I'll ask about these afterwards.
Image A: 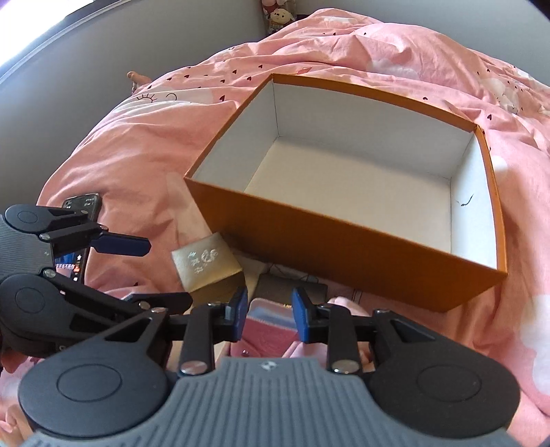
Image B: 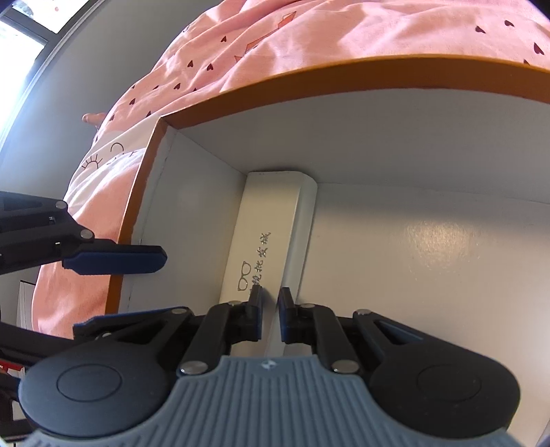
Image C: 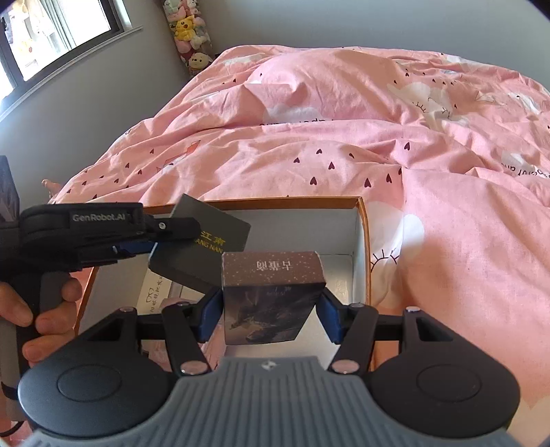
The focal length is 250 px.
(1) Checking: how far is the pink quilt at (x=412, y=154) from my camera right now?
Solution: 0.358 metres
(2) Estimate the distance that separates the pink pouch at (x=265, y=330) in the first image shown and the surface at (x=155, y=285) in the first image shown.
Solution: 0.149 metres
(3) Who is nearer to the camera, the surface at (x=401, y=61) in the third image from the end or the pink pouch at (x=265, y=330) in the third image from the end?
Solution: The pink pouch at (x=265, y=330) in the third image from the end
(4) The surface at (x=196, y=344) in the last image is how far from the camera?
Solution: 0.067 metres
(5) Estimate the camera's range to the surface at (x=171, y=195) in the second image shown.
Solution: 0.155 metres
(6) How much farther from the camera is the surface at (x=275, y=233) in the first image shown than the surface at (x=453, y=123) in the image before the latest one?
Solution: 0.158 metres
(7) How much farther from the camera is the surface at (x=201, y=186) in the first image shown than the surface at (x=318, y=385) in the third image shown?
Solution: 0.170 metres
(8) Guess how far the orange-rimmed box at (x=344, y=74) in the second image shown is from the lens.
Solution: 0.081 metres
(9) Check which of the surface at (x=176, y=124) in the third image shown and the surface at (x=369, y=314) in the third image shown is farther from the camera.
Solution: The surface at (x=176, y=124) in the third image shown
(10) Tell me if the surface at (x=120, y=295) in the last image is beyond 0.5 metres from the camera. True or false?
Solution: False
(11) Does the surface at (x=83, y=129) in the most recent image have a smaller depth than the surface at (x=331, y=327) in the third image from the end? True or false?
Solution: False
